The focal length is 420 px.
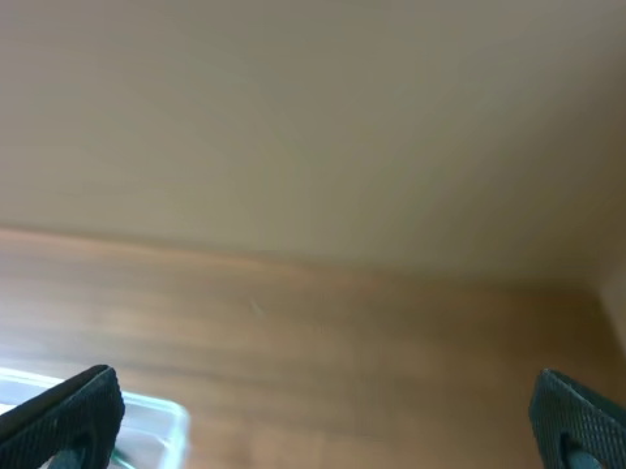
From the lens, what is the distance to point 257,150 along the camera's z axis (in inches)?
23.13

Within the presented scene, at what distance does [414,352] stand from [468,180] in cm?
28.1

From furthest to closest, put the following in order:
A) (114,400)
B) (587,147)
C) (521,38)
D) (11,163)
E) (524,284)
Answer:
(524,284)
(11,163)
(587,147)
(521,38)
(114,400)

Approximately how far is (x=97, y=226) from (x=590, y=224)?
2.650 feet

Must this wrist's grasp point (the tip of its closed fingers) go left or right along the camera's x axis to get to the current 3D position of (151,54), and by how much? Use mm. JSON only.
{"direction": "left", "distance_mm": 190}

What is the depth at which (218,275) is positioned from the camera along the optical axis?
2.432 ft

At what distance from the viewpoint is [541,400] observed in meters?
0.09

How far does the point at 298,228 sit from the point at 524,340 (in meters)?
0.42

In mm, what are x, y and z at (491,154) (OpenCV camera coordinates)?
(238, -107, 556)

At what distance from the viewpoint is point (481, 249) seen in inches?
27.40

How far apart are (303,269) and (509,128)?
1.342 ft

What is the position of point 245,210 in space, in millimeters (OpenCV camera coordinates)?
(-106, -38, 679)

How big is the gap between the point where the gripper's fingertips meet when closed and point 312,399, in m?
0.55

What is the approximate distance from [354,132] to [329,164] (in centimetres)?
6.4

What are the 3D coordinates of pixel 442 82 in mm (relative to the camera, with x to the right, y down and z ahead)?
(152, -178, 488)

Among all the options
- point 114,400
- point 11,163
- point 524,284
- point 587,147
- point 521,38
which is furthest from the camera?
point 524,284

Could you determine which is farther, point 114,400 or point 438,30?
point 438,30

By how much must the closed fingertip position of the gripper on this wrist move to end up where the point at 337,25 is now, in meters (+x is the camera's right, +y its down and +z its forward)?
(0.023, -0.260, 0.357)

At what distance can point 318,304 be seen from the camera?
71.8 cm

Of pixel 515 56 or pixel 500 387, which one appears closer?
pixel 515 56

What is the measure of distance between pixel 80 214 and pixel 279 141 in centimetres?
38.8

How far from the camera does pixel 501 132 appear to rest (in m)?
0.53

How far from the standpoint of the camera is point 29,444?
6.8 cm

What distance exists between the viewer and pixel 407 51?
0.47 m

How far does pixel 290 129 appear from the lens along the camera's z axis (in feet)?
1.83

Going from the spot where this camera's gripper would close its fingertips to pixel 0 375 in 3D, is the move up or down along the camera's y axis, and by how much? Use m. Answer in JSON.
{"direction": "down", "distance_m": 0.133}

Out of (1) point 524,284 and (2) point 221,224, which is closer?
(2) point 221,224
